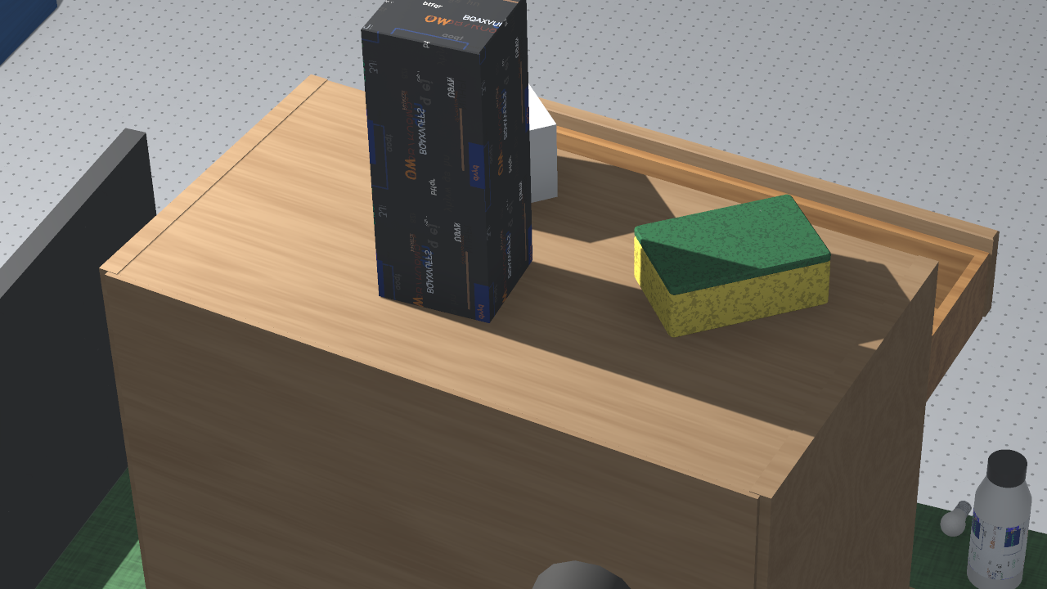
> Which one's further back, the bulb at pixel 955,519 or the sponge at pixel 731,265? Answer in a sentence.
When the bulb at pixel 955,519 and the sponge at pixel 731,265 are compared by camera distance, the farther is the bulb.
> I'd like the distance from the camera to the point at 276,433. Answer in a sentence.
The z-distance from the camera to the point at 276,433 is 1.76 m.
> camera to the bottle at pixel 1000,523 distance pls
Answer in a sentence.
The z-distance from the camera to the bottle at pixel 1000,523 is 2.11 m.
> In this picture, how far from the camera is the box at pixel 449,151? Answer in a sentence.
The distance from the camera to the box at pixel 449,151 is 1.64 m.
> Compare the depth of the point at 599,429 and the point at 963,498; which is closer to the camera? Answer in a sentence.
For the point at 599,429 versus the point at 963,498, closer to the camera is the point at 599,429.
